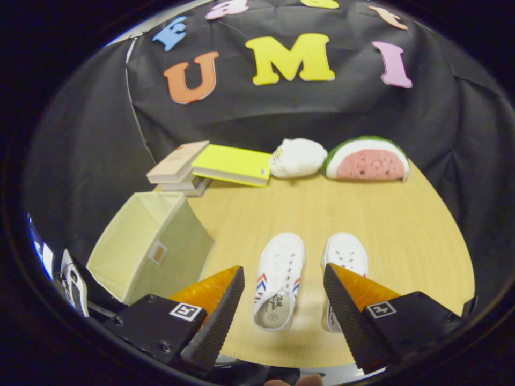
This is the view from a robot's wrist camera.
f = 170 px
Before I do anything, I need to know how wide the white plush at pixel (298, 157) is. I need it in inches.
7.5 in
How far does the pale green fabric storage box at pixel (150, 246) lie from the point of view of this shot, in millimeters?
202 mm
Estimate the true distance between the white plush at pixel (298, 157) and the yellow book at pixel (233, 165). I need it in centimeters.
21.1 cm
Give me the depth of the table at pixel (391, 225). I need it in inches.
14.0 in
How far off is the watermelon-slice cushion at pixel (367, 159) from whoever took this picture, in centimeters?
46.0 cm
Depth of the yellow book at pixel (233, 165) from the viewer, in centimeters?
53.9 cm
